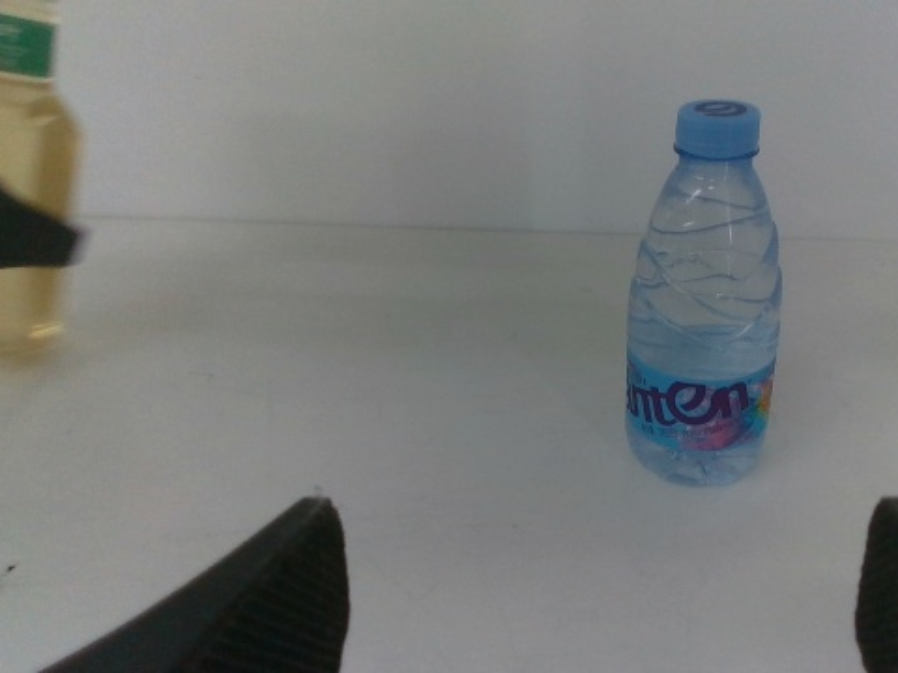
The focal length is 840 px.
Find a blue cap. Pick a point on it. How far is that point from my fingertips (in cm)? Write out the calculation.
Where the fingertips would meet: at (599, 569), depth ≈ 11.9 cm
Blue cap: at (715, 122), depth ≈ 31.1 cm
Forward = object depth - fingertip depth = 31.1 - 11.9 = 19.2 cm
Right of the fingertips ≈ 5.5 cm
Down from the fingertips ≈ -11.2 cm
Total distance = √(forward² + right² + down²) = √(19.2² + 5.5² + (-11.2)²) = 22.9 cm
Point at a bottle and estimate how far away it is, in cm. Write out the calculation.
Position in the image: (702, 324)
Edges: (694, 485), (715, 102)
Size in the image = √((715 - 694)² + (485 - 102)²) = 384 px
Physical size ≈ 16.4 cm
Depth = focal length · physical size / size in the image = 840 · 16.4 / 384 = 35.9 cm
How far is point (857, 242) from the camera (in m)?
0.619
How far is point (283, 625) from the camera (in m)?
0.097
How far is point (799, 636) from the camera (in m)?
0.309
